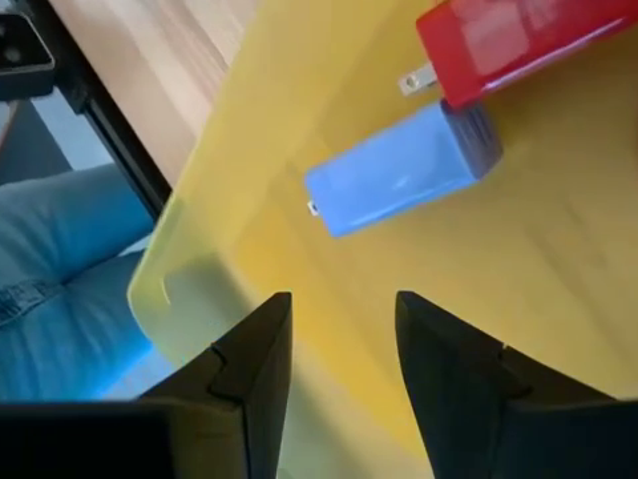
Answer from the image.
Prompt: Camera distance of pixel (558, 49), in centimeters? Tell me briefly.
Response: About 10.5cm.

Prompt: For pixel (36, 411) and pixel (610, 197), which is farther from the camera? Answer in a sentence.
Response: Pixel (610, 197) is the farther one.

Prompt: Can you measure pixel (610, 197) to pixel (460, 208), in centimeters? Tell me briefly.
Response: Straight line: 5.2cm.

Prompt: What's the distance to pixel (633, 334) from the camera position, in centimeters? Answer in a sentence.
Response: It's roughly 16.3cm from the lens.

